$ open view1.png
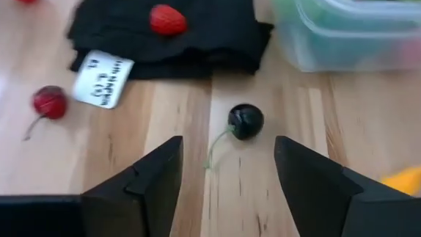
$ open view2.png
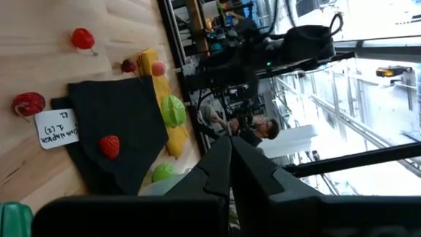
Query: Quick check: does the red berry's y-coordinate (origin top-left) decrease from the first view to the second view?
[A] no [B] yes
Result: [A] no
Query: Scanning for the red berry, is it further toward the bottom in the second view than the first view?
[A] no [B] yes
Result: [B] yes
